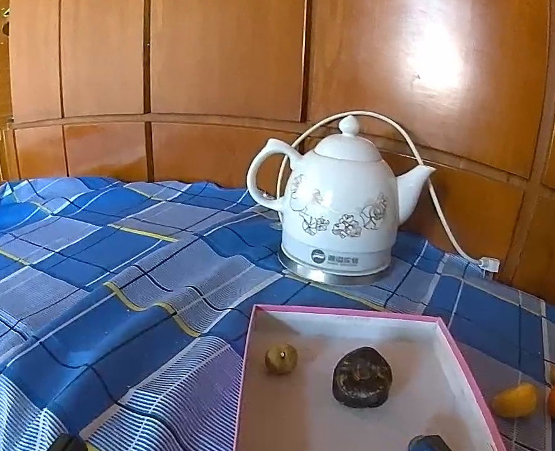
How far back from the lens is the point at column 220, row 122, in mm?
It's 739 millimeters away.

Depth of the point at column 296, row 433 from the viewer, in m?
It's roughly 0.244 meters from the lens.

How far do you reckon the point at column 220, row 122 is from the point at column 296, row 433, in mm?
Estimated: 620 millimeters.

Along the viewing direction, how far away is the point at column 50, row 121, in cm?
Maybe 101.8 centimeters.

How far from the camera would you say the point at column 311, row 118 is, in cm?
The depth is 64.8 centimeters.

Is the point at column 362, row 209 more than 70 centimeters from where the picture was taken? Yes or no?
no

